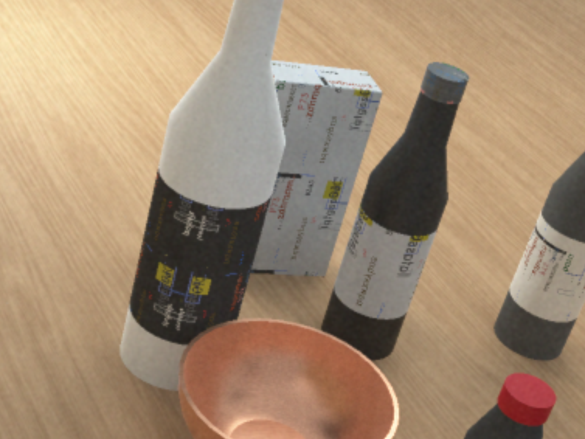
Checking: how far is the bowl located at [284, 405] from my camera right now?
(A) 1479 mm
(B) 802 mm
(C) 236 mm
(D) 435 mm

(B) 802 mm

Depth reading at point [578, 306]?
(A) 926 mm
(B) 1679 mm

(A) 926 mm

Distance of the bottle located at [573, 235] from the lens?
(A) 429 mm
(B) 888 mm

(B) 888 mm

